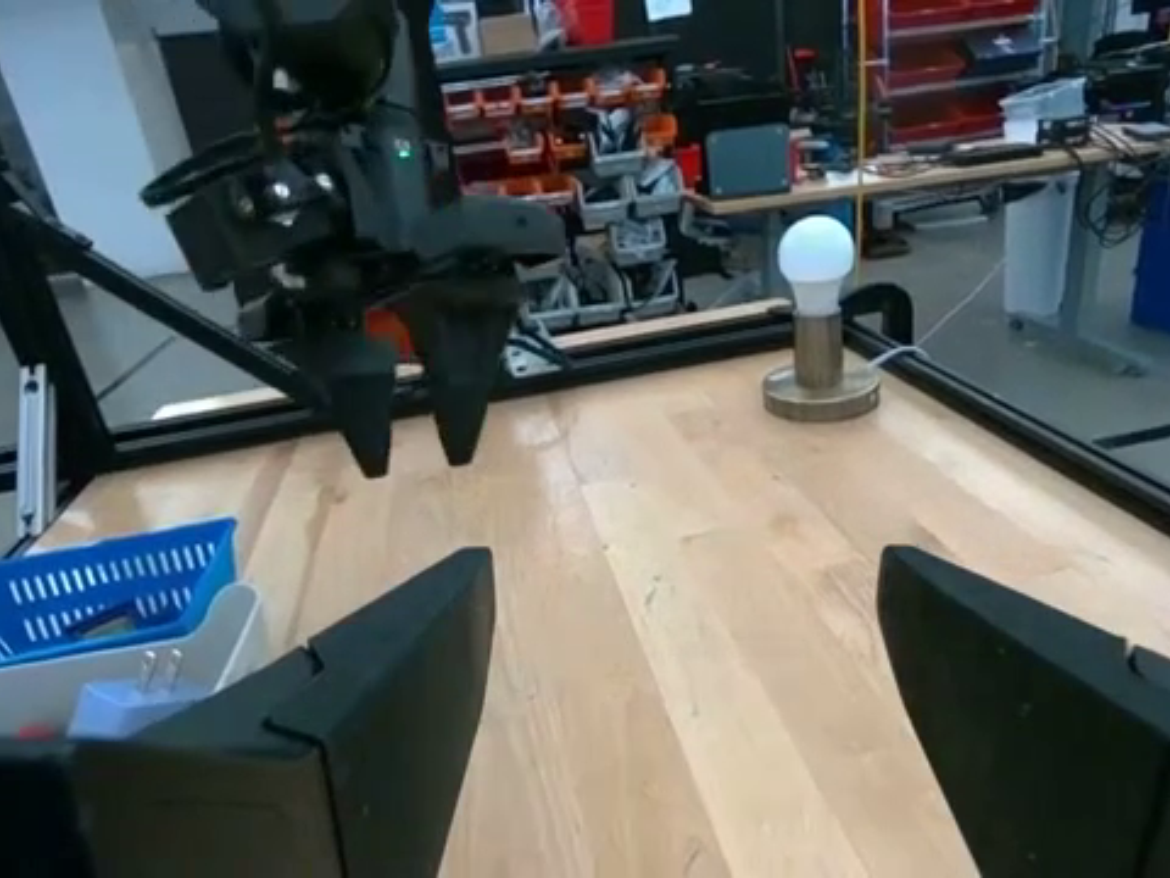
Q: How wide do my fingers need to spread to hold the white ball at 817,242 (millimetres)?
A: Edge to edge, the white ball at 817,242 spans 58 mm.
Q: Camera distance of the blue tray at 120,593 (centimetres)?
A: The blue tray at 120,593 lies at roughly 50.2 cm from the camera.
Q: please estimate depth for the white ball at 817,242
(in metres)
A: Relative to the camera, the white ball at 817,242 sits at a depth of 0.609 m.
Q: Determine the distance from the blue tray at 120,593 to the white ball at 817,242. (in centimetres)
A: The actual distance between the blue tray at 120,593 and the white ball at 817,242 is close to 54.9 cm.
